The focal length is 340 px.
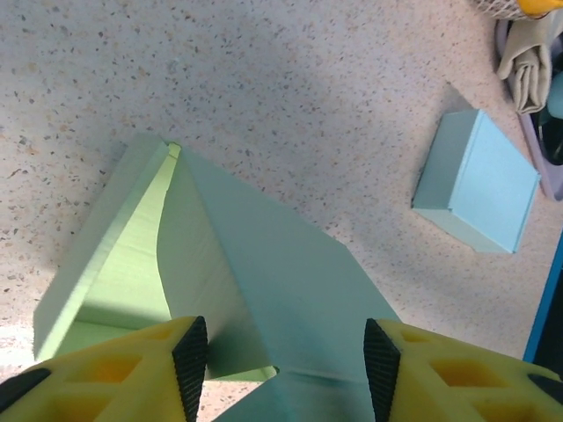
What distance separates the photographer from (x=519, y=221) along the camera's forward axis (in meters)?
0.39

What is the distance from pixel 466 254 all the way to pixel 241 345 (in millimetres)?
397

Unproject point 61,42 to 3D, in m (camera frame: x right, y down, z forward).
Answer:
(-0.116, -0.088, 0.178)

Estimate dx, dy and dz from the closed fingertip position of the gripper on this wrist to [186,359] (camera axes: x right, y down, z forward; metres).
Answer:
(-0.022, -0.001, -0.018)

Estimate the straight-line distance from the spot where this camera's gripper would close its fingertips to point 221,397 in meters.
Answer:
0.20

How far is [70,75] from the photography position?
0.18 m

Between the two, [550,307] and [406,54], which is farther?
[550,307]

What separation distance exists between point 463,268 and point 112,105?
0.41 metres

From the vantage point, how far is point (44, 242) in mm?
186

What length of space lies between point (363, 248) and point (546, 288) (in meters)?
0.45

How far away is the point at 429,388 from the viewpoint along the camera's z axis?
57 mm

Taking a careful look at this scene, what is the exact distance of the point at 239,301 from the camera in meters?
0.10

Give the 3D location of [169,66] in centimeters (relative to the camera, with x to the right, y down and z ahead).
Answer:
(-6.8, -8.8, 20.8)

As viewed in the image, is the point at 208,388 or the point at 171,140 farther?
the point at 208,388

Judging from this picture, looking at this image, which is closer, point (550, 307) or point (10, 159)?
point (10, 159)

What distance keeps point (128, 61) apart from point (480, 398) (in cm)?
21.9

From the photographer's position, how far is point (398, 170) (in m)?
0.33

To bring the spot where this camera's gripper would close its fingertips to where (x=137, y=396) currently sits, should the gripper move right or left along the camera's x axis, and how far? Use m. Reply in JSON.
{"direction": "left", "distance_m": 0.024}

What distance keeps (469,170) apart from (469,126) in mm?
41

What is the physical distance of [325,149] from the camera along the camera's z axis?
279 mm

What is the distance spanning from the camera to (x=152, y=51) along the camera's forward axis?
0.20m

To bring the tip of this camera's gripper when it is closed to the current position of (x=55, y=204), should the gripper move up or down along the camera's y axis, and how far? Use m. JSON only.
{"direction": "up", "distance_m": 0.038}

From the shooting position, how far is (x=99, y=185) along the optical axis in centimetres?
19.7

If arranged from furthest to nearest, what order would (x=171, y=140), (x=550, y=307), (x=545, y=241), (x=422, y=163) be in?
(x=550, y=307) > (x=545, y=241) > (x=422, y=163) > (x=171, y=140)

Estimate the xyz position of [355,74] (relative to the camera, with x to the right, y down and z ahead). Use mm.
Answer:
(62, -114, 286)

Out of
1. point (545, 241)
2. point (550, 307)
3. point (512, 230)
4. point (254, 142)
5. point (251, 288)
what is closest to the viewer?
point (251, 288)
